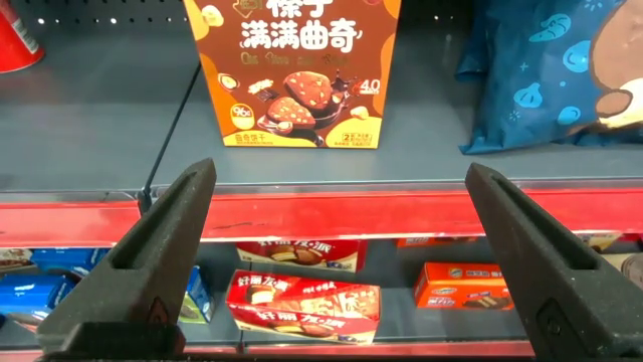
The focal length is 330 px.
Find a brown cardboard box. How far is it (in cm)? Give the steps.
Pixel: (296, 70)
Opposite edges: (204, 74), (389, 74)
Size in the image = 389 - 204 = 185 px
Real size: about 13.2 cm
Depth = focal length * real size / size in the image = 330 * 13.2 / 185 = 23.5 cm
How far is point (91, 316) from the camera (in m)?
0.063
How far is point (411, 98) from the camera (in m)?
0.340
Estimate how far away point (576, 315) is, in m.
0.069
